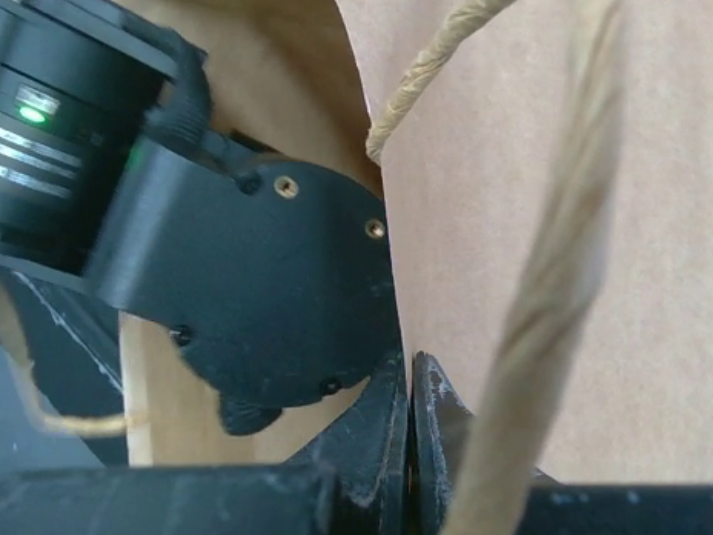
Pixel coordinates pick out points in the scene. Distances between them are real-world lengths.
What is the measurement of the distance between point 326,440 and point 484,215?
0.385 feet

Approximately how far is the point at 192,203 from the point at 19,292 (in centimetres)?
39.8

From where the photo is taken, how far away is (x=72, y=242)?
165 mm

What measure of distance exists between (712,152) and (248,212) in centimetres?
21.9

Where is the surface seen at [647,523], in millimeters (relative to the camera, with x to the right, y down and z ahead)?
(15, 14, 30)

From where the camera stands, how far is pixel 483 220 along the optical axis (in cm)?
18.9

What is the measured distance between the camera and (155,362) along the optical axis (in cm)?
22.2

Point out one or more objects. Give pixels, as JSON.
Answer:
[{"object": "twisted paper handle", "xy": [561, 223]}]

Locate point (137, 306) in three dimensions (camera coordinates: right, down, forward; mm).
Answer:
(-46, 9, 134)

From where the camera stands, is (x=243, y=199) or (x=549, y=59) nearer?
(x=243, y=199)

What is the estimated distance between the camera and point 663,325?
0.24 meters

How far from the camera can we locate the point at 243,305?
14.1 centimetres

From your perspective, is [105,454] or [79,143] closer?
[79,143]

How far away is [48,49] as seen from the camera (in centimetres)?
15.3

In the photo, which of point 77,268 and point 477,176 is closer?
point 77,268

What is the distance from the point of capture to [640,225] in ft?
0.78

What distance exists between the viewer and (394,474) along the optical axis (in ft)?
0.25
